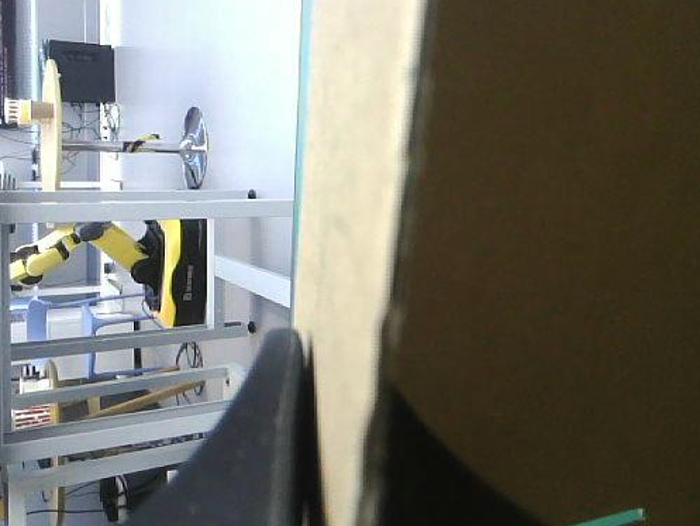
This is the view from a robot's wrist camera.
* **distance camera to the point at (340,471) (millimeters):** 84
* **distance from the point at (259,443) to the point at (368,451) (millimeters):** 13
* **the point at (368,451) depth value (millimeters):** 81
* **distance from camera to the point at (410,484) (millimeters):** 75
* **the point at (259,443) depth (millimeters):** 83
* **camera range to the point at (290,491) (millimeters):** 76
